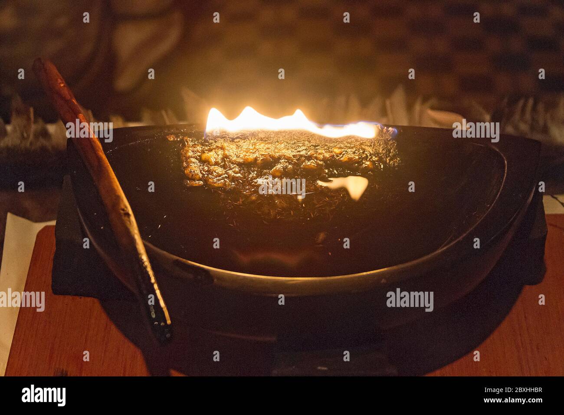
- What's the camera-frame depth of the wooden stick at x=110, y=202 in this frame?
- roughly 619 mm
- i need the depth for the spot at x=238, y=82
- roughly 883 mm
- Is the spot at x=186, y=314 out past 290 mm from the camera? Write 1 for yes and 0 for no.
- 1
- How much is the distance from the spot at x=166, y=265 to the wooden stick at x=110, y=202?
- roughly 67 mm
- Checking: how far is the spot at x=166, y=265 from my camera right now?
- roughly 593 mm
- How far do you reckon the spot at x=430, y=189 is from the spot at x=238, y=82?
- roughly 278 mm
